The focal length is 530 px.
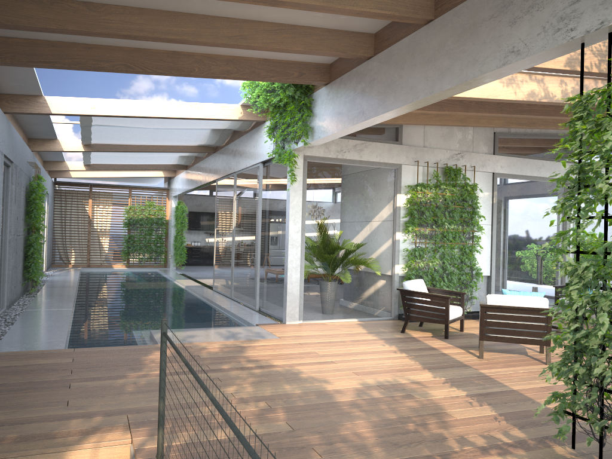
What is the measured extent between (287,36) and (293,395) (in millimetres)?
3594

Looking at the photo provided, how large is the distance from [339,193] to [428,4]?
161 inches

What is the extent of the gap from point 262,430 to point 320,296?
482 cm

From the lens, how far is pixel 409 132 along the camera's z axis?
913 centimetres

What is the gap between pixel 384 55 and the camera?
569 cm

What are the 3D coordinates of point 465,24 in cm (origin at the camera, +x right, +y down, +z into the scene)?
(134, -173, 447)

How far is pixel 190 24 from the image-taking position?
5182 millimetres

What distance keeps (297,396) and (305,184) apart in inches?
173

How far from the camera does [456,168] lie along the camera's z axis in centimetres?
935

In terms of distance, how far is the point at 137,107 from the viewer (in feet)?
28.3

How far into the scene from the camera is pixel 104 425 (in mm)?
3744

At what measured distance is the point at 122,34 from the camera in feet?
16.3

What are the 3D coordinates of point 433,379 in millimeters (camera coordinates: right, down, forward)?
(1261, 1479, 5237)

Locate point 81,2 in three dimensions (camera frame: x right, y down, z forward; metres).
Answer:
(-2.04, -2.06, 4.81)

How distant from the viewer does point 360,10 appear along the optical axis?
462 cm

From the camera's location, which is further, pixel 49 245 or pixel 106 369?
pixel 49 245

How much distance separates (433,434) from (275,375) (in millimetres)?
1900

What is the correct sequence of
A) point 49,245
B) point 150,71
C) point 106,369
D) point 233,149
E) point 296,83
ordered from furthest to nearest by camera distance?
point 49,245, point 233,149, point 296,83, point 150,71, point 106,369

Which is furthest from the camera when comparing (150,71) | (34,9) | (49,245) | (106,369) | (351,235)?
(49,245)

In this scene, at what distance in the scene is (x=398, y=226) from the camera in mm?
9020

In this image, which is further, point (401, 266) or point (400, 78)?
point (401, 266)

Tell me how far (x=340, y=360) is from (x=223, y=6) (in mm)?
3870

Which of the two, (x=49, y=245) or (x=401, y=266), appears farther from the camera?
(x=49, y=245)
